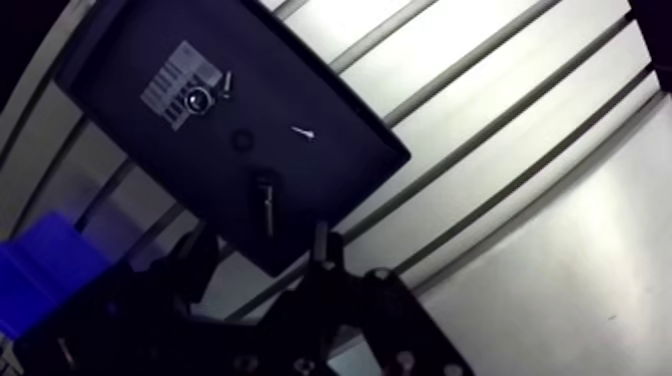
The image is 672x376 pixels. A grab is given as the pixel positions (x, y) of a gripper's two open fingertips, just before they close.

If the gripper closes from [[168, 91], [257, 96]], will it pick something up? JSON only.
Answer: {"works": true}

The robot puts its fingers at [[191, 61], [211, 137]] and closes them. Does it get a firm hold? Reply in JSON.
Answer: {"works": true}

